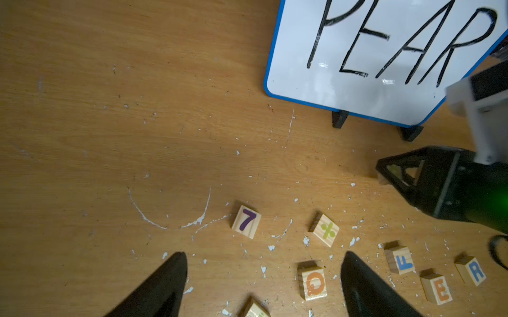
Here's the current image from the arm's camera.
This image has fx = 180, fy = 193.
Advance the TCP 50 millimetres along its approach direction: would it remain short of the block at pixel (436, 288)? Yes.
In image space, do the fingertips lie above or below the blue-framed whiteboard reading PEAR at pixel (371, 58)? In the picture, the fingertips are below the blue-framed whiteboard reading PEAR at pixel (371, 58).
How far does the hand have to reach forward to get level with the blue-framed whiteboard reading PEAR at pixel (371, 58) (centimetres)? Around 22.4 centimetres forward.
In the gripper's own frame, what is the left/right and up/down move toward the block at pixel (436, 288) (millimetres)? It's 258 millimetres to the right and 184 millimetres down.
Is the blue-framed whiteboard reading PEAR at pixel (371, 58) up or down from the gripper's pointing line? Go up.
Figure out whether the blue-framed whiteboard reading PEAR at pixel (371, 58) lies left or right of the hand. Looks like right.
